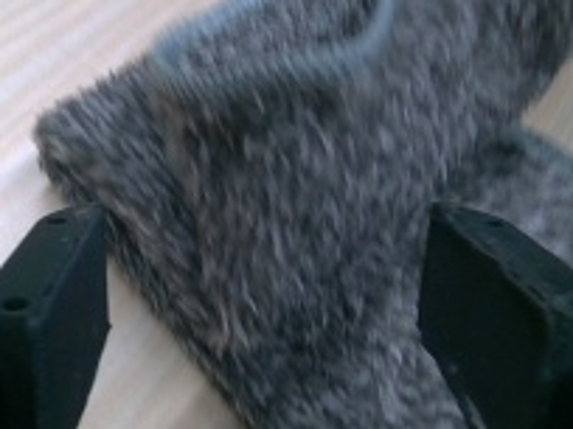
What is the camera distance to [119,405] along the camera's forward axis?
13.6cm

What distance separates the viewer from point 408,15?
142 mm

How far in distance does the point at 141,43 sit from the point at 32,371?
0.507ft

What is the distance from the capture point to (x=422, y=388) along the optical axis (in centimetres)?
15.0

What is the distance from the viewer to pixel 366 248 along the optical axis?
0.155 meters

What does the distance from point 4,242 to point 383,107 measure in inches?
3.91

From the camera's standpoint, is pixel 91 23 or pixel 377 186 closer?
pixel 377 186

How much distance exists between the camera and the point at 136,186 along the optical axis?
0.452 ft

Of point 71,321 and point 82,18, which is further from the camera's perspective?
point 82,18

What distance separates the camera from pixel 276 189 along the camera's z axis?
0.428 feet

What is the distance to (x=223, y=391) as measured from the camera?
14.4 centimetres

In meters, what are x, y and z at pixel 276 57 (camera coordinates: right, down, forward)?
(-0.002, -0.031, 0.122)

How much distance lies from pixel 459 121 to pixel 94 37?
11.7cm

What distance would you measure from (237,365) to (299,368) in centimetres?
1.5

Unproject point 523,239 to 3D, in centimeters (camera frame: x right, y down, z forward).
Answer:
(3.3, 0.4, 9.0)

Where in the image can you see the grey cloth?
(349, 248)

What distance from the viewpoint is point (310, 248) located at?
14.1 cm

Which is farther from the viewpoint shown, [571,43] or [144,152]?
[571,43]
